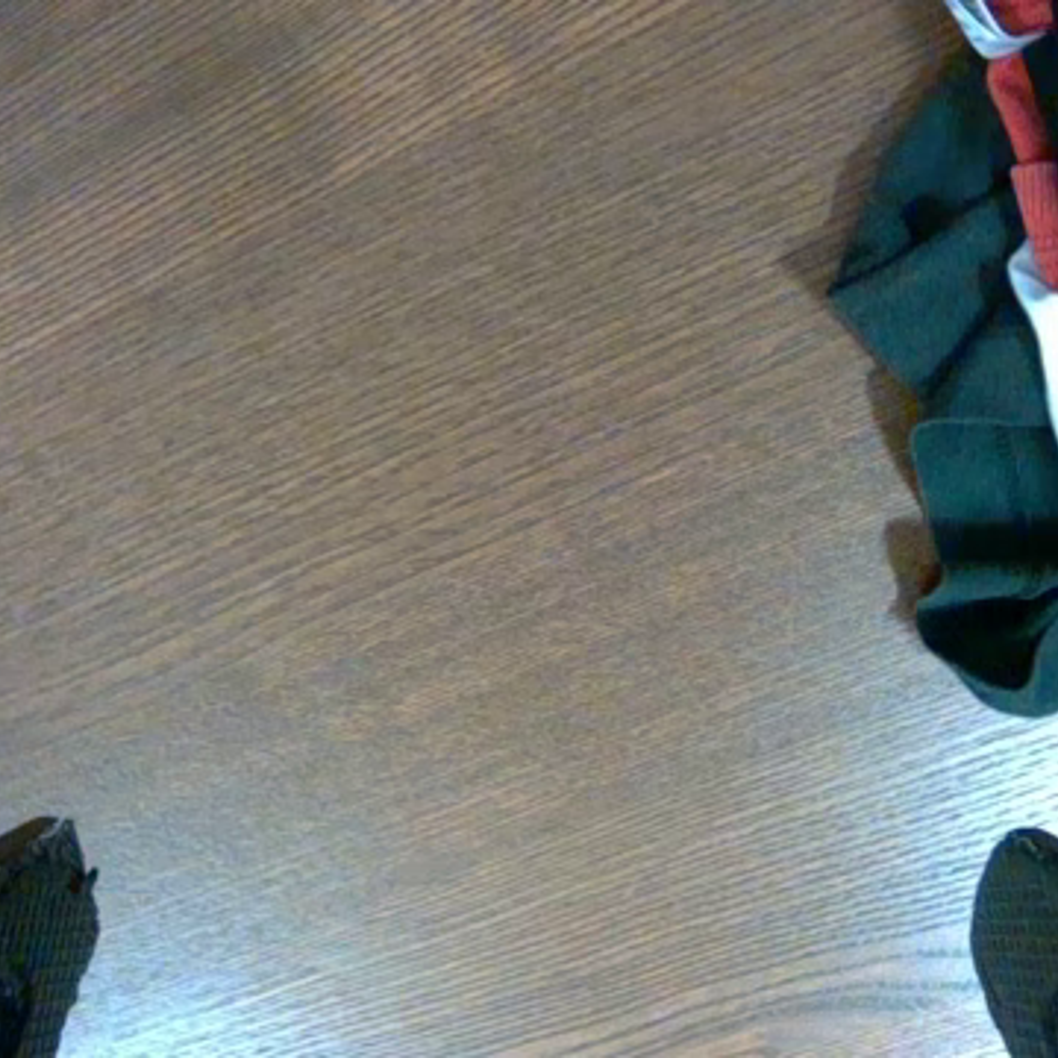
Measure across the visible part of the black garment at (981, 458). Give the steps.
Physical size ≈ 14.6 cm
Edge pixels: (900, 141), (1046, 710)
Size in the image = √((1046 - 900)² + (710 - 141)²) = 587 px
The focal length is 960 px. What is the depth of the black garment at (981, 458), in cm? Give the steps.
Depth = focal length · physical size / size in the image = 960 · 14.6 / 587 = 23.9 cm
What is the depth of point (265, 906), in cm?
29.1
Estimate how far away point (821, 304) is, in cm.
24.6
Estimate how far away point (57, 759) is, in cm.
29.2
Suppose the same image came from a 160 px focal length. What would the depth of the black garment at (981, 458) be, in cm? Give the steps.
Depth = focal length · physical size / size in the image = 160 · 14.6 / 587 = 4.0 cm
